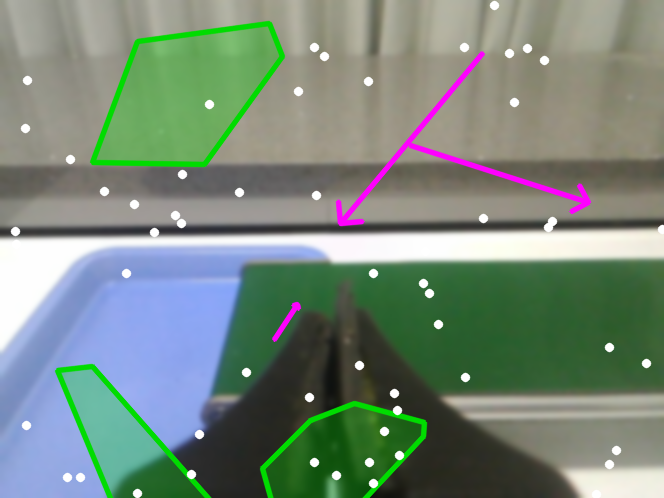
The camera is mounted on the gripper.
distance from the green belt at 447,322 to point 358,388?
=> About 312 millimeters.
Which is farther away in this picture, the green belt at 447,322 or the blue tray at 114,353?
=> The blue tray.
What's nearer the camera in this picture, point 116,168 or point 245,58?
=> Point 116,168.
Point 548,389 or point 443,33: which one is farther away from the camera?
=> Point 443,33.
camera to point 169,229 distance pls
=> About 630 millimeters.
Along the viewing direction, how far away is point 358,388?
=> About 83 millimeters.
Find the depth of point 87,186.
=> About 596 millimeters.
